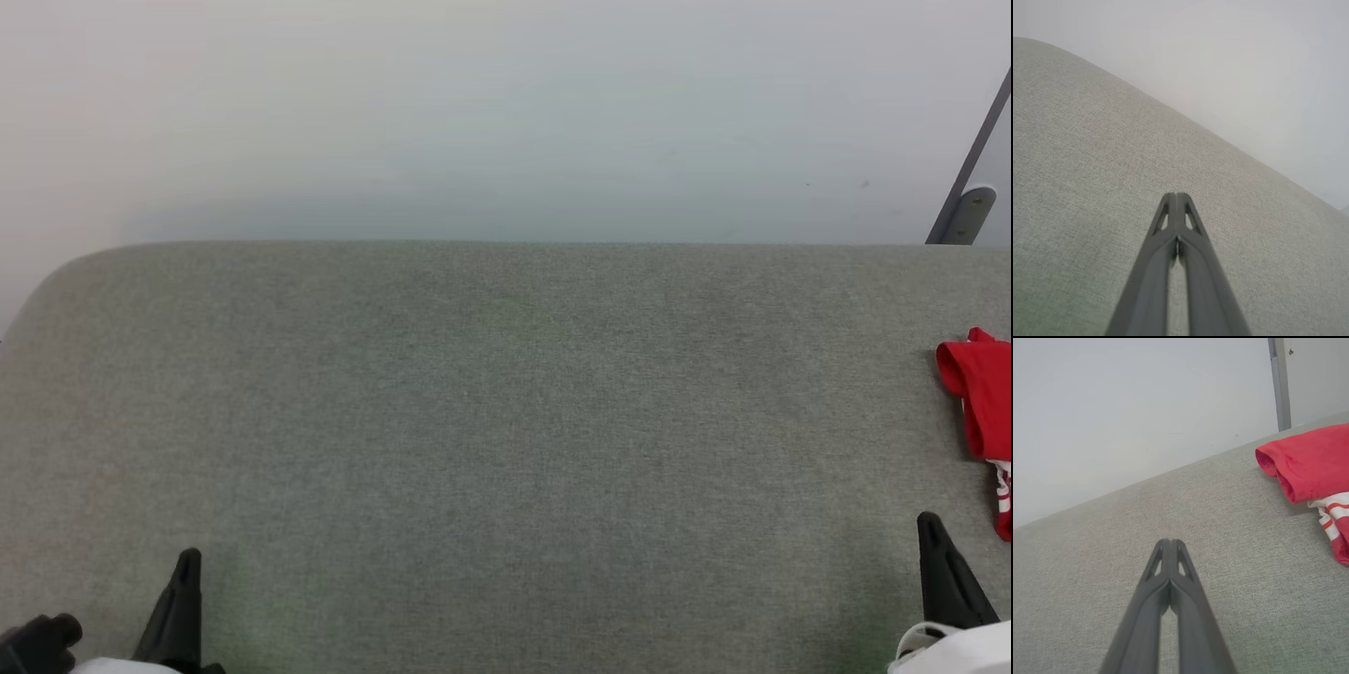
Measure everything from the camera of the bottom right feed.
Answer this for the image: the point at column 1189, row 425 closer to the camera than the point at column 1031, row 628? Write 1 for yes and 0 for no.
Answer:
0
distance camera the point at column 1072, row 383
Report lengths in centimetres. Round it.
Answer:
Approx. 50 centimeters
Give me the range from the camera to the point at column 1113, row 594. Report lengths in centimetres. Round it.
Answer:
Approx. 23 centimeters
